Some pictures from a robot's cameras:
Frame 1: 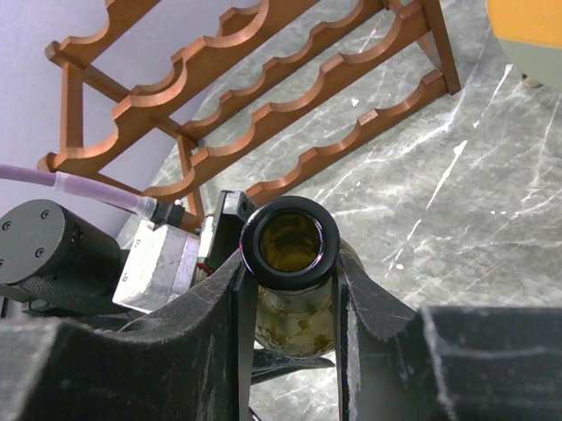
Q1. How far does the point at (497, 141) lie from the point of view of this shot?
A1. 43.1 cm.

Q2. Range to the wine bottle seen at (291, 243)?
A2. 14.3 cm.

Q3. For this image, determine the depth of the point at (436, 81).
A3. 46.4 cm.

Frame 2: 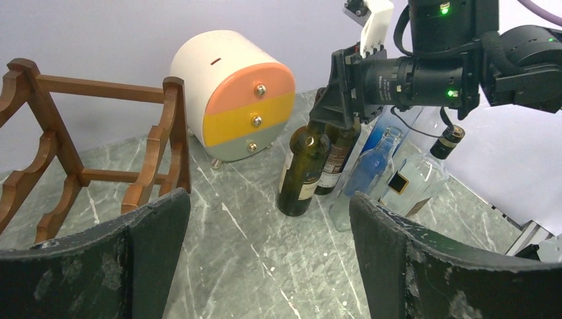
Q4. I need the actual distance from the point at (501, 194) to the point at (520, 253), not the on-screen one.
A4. 26.2 cm.

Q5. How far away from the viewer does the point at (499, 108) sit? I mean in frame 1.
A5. 44.2 cm.

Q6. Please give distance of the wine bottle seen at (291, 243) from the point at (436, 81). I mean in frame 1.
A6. 41.4 cm.

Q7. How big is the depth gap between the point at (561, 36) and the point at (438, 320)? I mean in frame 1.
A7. 28.4 cm.

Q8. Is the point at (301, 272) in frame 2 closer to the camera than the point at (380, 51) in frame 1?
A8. No.

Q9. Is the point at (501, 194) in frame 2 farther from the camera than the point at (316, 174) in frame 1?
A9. Yes.

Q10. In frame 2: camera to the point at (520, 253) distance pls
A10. 56.0 cm.

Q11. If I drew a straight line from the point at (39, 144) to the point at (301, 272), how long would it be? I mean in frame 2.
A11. 49.4 cm.

